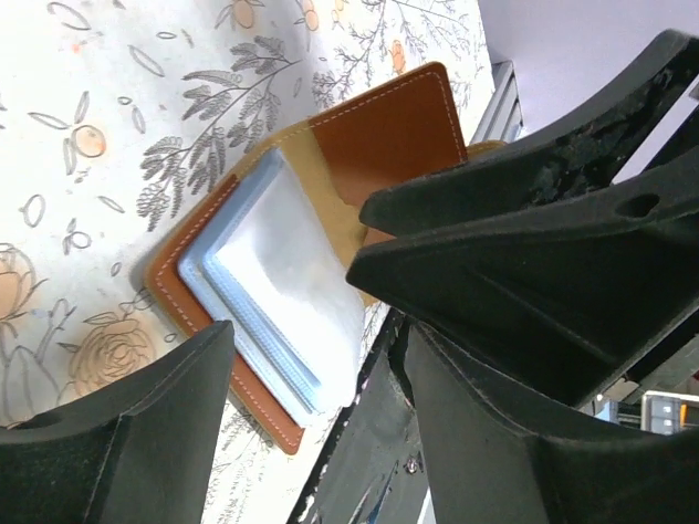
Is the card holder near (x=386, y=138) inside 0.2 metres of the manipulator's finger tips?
Yes
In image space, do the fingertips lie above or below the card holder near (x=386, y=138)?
Below
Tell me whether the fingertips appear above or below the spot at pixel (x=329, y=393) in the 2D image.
Above
